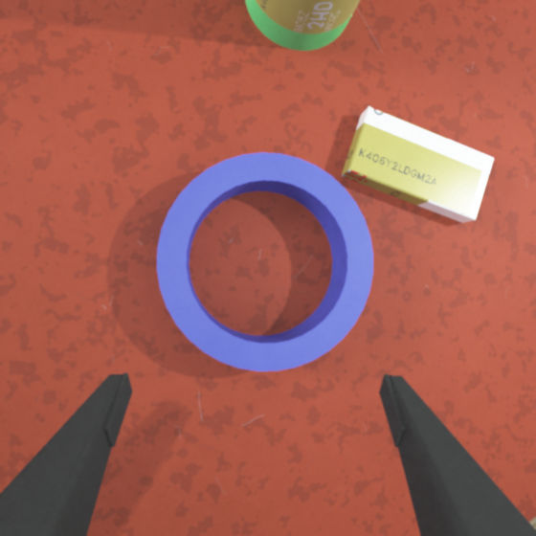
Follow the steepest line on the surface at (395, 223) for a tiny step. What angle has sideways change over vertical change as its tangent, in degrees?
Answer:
90 degrees.
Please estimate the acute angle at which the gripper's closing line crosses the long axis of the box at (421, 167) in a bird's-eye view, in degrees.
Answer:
18 degrees.
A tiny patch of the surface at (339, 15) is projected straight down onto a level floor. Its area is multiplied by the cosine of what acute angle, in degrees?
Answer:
89 degrees.
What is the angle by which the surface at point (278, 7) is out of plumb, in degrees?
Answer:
0 degrees.
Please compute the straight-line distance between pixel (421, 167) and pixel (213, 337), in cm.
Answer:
14 cm.
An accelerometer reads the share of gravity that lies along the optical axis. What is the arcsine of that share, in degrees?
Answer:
82 degrees.
